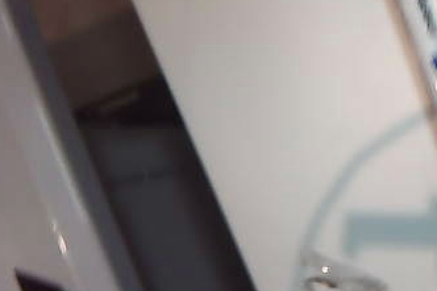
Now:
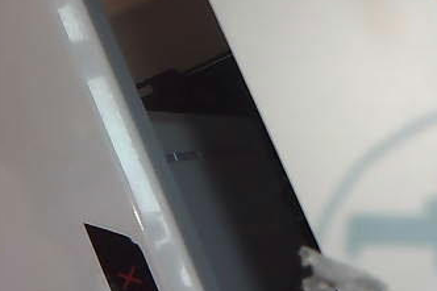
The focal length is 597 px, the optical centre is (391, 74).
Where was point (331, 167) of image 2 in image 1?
[276, 223]
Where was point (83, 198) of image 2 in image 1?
[15, 242]
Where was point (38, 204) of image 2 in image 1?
out of view
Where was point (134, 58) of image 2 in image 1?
[123, 61]
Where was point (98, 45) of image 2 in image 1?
[36, 79]
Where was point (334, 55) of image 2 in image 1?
[285, 102]
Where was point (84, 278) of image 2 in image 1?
out of view
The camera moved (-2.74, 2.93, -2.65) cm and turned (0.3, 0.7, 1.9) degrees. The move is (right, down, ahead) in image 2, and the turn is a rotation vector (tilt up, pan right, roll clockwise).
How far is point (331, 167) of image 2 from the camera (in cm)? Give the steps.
Match in image 1: (276, 223)
Lens distortion: small
With the camera's turn undone = (276, 223) rotated by (-0.3, -0.7, -1.9) degrees = (273, 231)
Disparity in y = 231 - 167 = 64 px
Pixels from centre = 231 - 74 = 157 px
Depth = (focal length * move down - pixels from centre * move ahead) / disparity = (597 * 2.93 - 157 * (-2.65)) / 64 = (1749.21 - (-416.05)) / 64 = 2165.26 / 64 = 33.8 cm
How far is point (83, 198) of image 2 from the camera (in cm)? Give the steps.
Match in image 1: (15, 242)
Lens distortion: small
With the camera's turn undone = (15, 242) rotated by (-0.3, -0.7, -1.9) degrees = (10, 259)
Disparity in x = 10 - 83 = -73 px
Pixels from centre = 10 - 391 = -381 px
Depth = (focal length * move right - pixels from centre * move ahead) / disparity = (597 * (-2.74) - (-381) * (-2.65)) / (-73) = (-1635.78 - 1009.65) / (-73) = -2645.43 / (-73) = 36.2 cm
